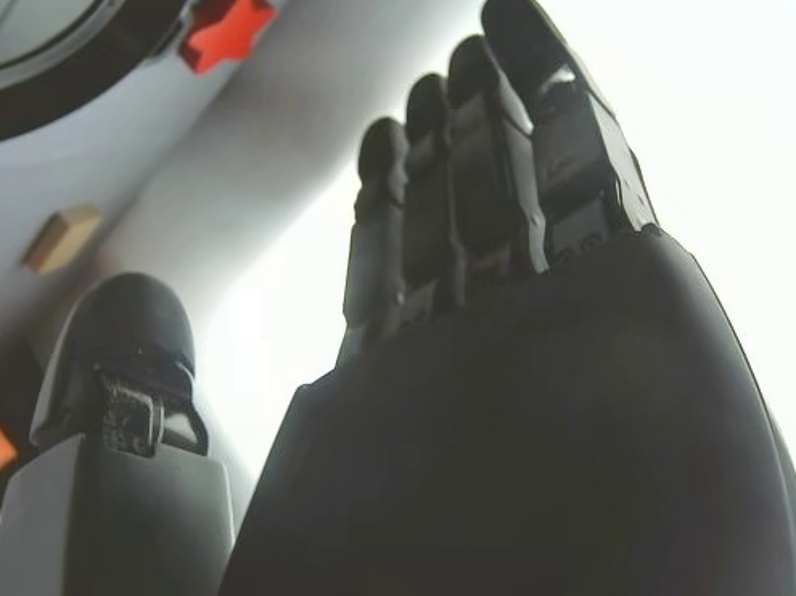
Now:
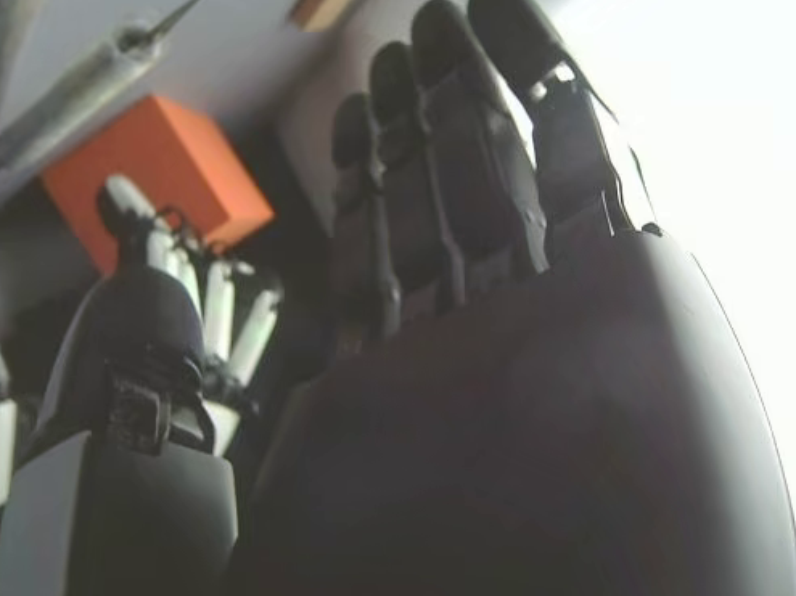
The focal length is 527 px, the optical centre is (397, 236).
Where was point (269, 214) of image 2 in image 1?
[8, 454]
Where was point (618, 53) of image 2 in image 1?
[333, 266]
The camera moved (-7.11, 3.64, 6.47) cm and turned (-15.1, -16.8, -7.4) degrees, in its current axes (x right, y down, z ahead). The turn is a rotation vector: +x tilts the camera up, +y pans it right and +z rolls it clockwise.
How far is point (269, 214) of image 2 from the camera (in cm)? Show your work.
Match in image 1: (8, 454)
Lens distortion: small
With the camera's turn undone = (8, 454) rotated by (15.1, 16.8, 7.4) degrees = (211, 252)
Parallax in x = 211 − 269 = -58 px
Pixels from centre = 211 − 397 = -186 px
Depth = (focal length × move right − pixels from centre × move ahead) ÷ parallax = (527 × (-7.11) − (-186) × 6.47) ÷ (-58) = (-3746.97 − (-1203.42)) ÷ (-58) = -2543.55 ÷ (-58) = 43.9 cm
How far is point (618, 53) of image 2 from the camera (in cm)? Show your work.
Match in image 1: (333, 266)
Lens distortion: small
With the camera's turn undone = (333, 266) rotated by (15.1, 16.8, 7.4) degrees = (495, 126)
Parallax in x = 495 − 618 = -123 px
Pixels from centre = 495 − 397 = 98 px
Depth = (focal length × move right − pixels from centre × move ahead) ÷ parallax = (527 × (-7.11) − 98 × 6.47) ÷ (-123) = (-3746.97 − 634.06) ÷ (-123) = -4381.03 ÷ (-123) = 35.6 cm
